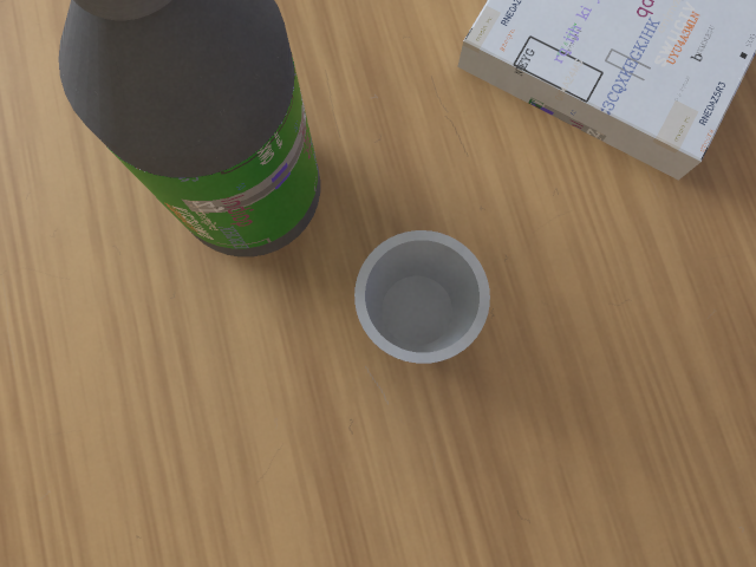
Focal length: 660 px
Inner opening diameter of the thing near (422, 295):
1.7in
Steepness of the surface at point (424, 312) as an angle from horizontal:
0 deg
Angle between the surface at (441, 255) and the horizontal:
80 deg
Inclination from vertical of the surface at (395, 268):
13 deg
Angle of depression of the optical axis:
78 deg
